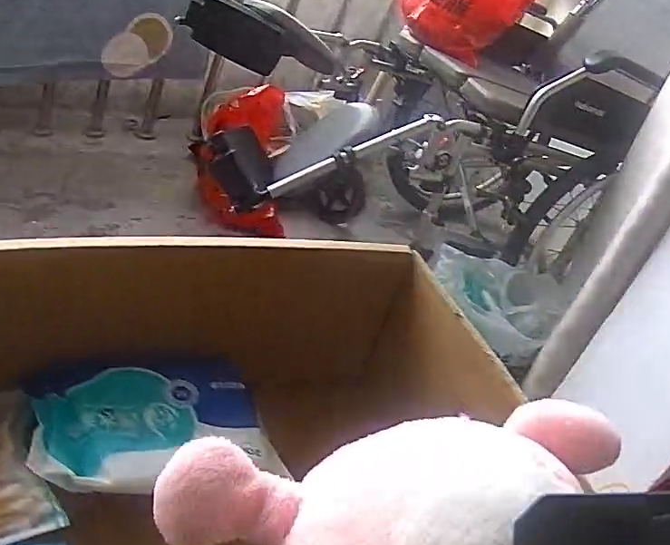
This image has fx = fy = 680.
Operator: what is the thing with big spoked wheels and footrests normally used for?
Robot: helping someone who has trouble walking get around
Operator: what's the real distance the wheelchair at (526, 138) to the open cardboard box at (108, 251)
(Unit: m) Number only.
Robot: 1.04
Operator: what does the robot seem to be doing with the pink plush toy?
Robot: putting it in or taking it out of a box
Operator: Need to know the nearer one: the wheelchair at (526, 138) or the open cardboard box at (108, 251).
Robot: open cardboard box
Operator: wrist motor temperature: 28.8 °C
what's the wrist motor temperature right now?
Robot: 28.8 °C
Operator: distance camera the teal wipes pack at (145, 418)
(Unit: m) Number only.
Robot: 0.35
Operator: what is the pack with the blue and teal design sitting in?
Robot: an open cardboard box
